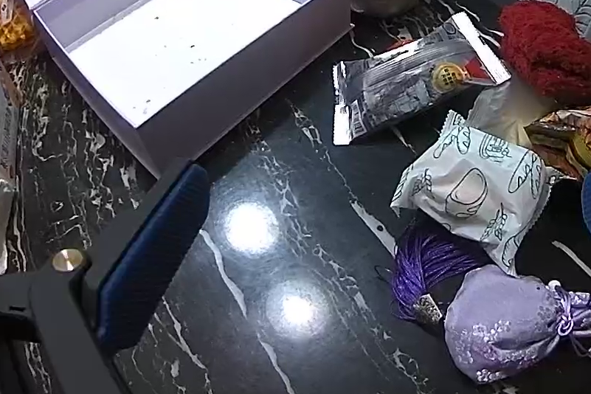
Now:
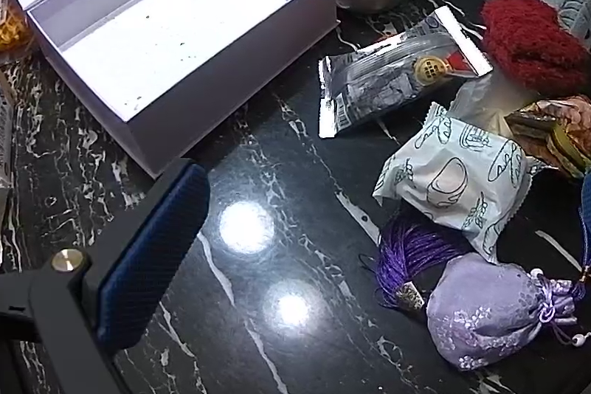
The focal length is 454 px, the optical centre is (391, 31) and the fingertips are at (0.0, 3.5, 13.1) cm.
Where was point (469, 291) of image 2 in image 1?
[487, 304]
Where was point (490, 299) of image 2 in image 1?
[509, 313]
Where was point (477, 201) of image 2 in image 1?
[496, 212]
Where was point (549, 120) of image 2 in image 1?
[568, 130]
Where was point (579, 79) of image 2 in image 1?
out of view
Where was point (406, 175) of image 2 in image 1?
[424, 185]
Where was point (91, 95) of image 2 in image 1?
[98, 97]
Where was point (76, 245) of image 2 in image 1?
[78, 247]
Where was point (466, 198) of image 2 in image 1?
[486, 210]
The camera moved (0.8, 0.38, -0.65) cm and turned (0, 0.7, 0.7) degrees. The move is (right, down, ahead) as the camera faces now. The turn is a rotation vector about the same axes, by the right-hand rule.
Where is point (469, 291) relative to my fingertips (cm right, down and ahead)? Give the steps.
In image 1: (487, 304)
Lens distortion: too large to triangulate
Estimated depth ≈ 20.0 cm
Right of the camera ≈ 4.0 cm
Down from the camera ≈ 13.1 cm
From the fingertips = (right, down, depth) - fingertips = (4.0, 13.1, 20.0) - (0.0, 3.5, 13.1) = (4.0, 9.6, 6.9) cm
Would the fingertips close on that exact spot? no
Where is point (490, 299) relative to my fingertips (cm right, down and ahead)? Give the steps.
In image 1: (509, 313)
Lens distortion: too large to triangulate
Estimated depth ≈ 19.5 cm
Right of the camera ≈ 5.0 cm
Down from the camera ≈ 13.5 cm
From the fingertips = (right, down, depth) - fingertips = (5.0, 13.5, 19.5) - (0.0, 3.5, 13.1) = (5.0, 10.0, 6.4) cm
Would the fingertips close on that exact spot? no
